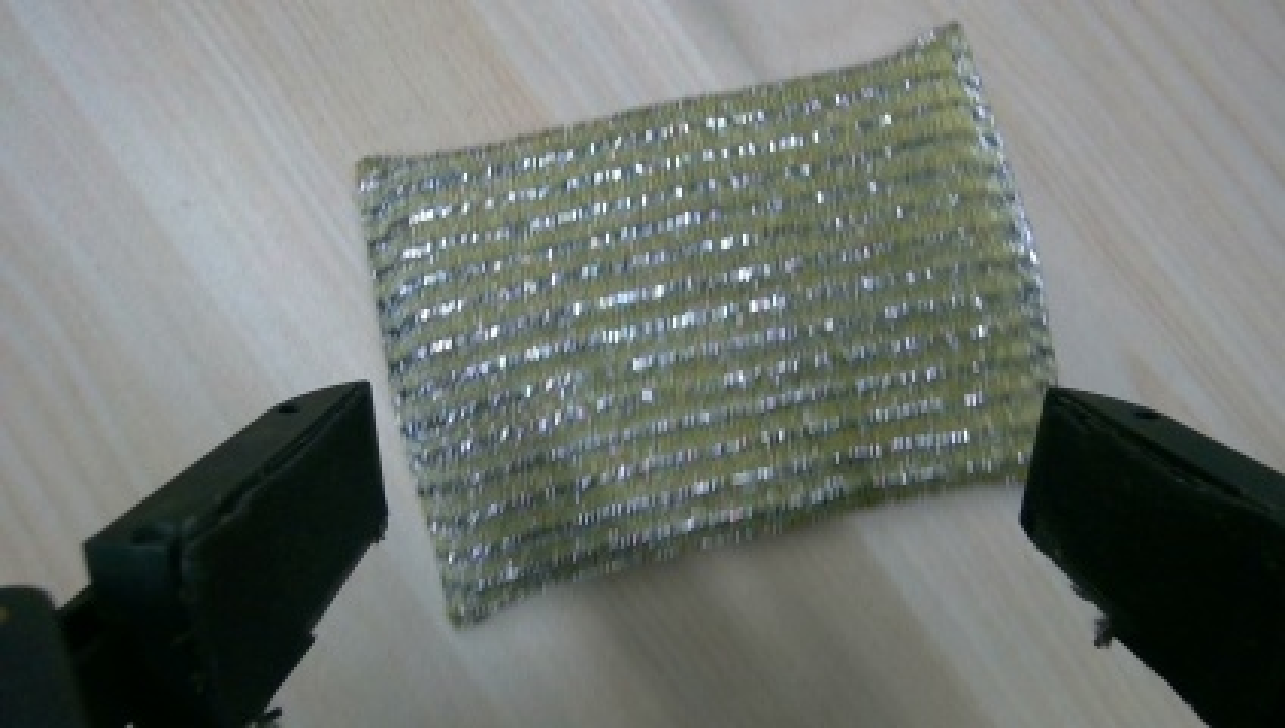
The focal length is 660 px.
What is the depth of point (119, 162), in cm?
14.0
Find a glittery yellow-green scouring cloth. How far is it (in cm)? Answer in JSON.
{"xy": [710, 295], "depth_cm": 14.0}
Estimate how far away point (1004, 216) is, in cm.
14.1
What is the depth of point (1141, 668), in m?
0.14
